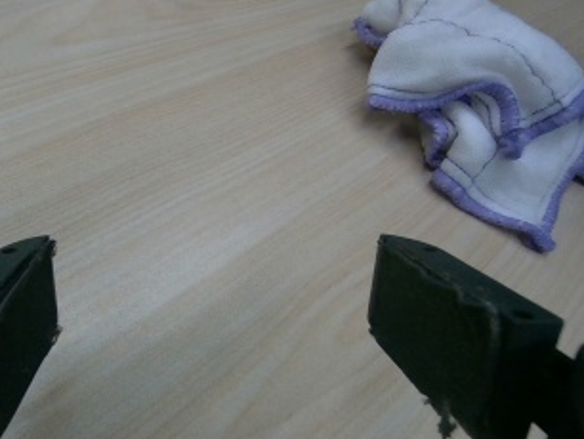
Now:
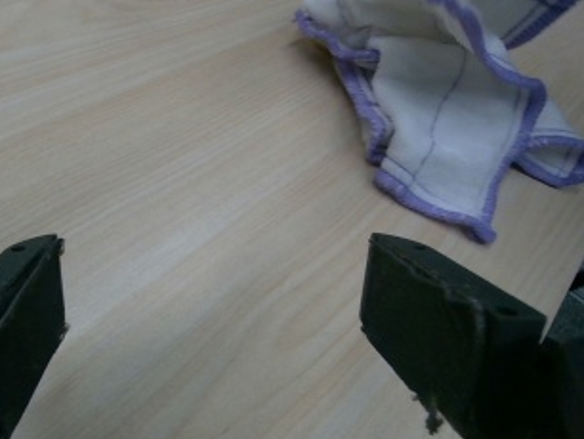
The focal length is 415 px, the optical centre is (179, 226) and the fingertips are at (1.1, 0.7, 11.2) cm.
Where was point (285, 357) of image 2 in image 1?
[328, 361]
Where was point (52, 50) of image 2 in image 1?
[117, 46]
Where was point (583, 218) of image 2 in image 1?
out of view
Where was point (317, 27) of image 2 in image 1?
[377, 35]
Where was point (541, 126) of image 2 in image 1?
out of view
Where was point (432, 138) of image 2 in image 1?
[496, 142]
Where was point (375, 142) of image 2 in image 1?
[436, 146]
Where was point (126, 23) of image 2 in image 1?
[190, 21]
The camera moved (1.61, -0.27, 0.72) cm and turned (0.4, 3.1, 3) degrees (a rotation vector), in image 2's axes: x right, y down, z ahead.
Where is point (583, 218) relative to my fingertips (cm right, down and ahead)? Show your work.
In image 1: out of view, so can't triangulate
Depth by eye: about 20.1 cm
Right of the camera: about 19.8 cm
Down from the camera: about -0.4 cm
From the fingertips = (right, down, depth) - fingertips = (19.8, -0.4, 20.1) - (1.1, 0.7, 11.2) = (18.7, -1.1, 8.9) cm
Between the fingers? no
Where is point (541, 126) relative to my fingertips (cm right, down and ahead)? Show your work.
In image 1: out of view, so can't triangulate
Depth by eye: about 20.5 cm
Right of the camera: about 18.1 cm
Down from the camera: about -5.0 cm
From the fingertips = (right, down, depth) - fingertips = (18.1, -5.0, 20.5) - (1.1, 0.7, 11.2) = (17.0, -5.7, 9.3) cm
Between the fingers? no
